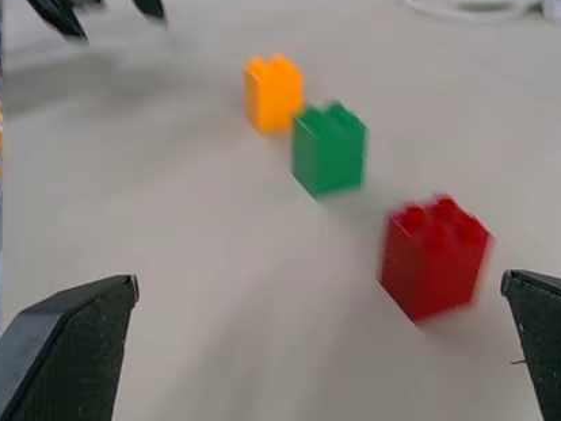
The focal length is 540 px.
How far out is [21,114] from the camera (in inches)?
16.79

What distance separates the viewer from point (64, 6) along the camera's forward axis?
411 millimetres

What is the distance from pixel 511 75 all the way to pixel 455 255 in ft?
0.998

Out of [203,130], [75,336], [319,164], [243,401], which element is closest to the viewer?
[75,336]

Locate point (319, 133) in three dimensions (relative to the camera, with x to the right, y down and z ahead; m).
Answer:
(0.021, -0.041, 0.290)

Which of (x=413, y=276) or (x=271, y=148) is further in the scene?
(x=271, y=148)

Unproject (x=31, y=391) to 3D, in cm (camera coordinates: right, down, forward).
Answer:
(-2.9, 2.1, 6.2)

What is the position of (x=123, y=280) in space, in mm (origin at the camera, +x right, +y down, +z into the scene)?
(-29, 13, 101)

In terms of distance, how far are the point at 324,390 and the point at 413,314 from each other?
5.2cm

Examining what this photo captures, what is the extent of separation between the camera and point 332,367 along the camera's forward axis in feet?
0.672

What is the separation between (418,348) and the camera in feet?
0.686

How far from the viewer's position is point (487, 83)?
437mm

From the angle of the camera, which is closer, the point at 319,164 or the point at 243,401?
the point at 243,401

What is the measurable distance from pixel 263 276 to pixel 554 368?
17.8cm

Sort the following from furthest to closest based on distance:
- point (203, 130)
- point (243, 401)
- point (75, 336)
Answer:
point (203, 130) → point (243, 401) → point (75, 336)

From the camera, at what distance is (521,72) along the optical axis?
1.492 feet

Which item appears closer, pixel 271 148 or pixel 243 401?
pixel 243 401

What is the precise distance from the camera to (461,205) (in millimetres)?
290

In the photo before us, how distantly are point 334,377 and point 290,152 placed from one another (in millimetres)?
183

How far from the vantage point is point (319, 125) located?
291 millimetres

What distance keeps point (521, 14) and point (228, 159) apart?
16.84 inches

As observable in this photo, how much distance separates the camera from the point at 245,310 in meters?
0.235

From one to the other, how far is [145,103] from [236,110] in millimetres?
78
